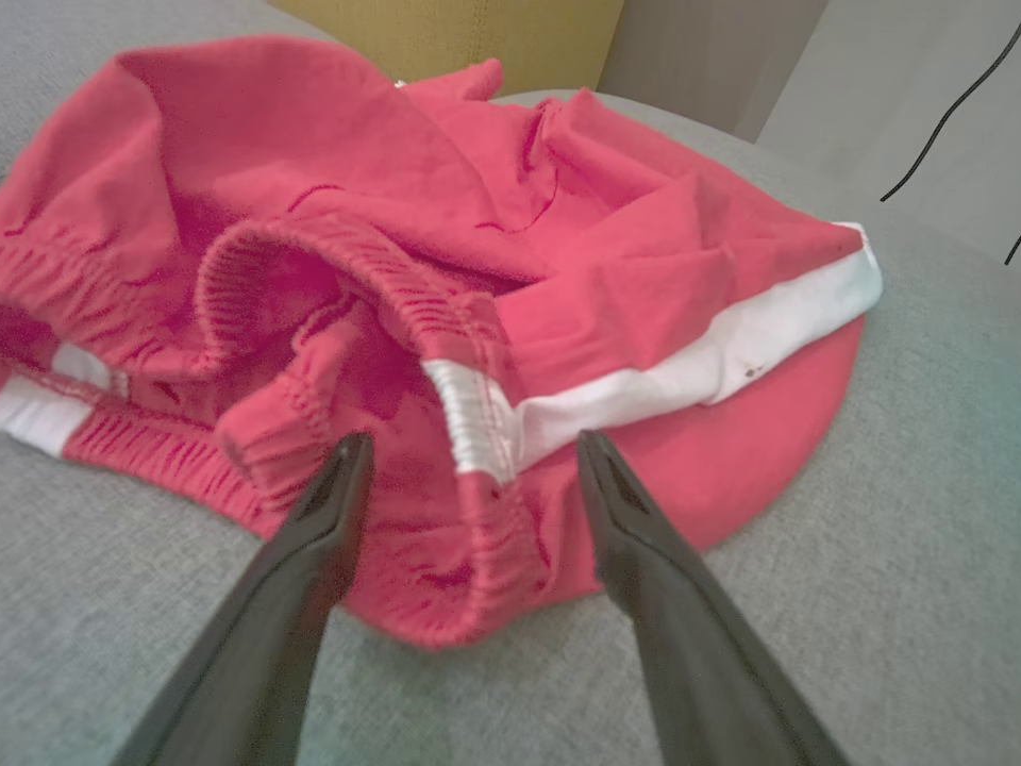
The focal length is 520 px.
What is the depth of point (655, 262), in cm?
13.9
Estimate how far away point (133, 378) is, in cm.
11.9
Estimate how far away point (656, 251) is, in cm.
14.5
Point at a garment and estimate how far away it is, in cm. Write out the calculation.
Pixel: (591, 312)
Endpoints: (36, 135), (767, 503)
Span in pixels = √((767 − 36)² + (503 − 135)²) = 818 px
Actual span ≈ 20.3 cm
Depth = focal length × actual span ÷ span in pixels = 520 × 20.3 ÷ 818 = 12.9 cm
